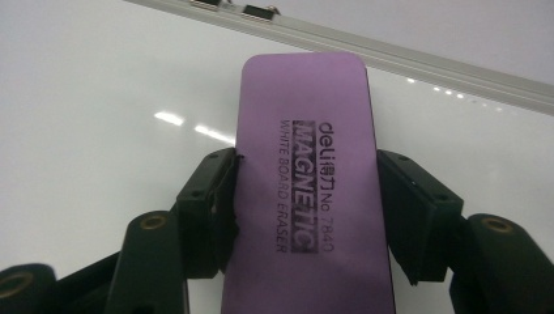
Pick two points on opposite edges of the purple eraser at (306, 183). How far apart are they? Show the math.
True size ~ 4.2 cm
Edges: (237, 183), (378, 183)
Size in pixels = 378 - 237 = 141 px
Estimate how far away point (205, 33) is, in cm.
16.0
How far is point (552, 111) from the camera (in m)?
0.138
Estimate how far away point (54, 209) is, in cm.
12.4
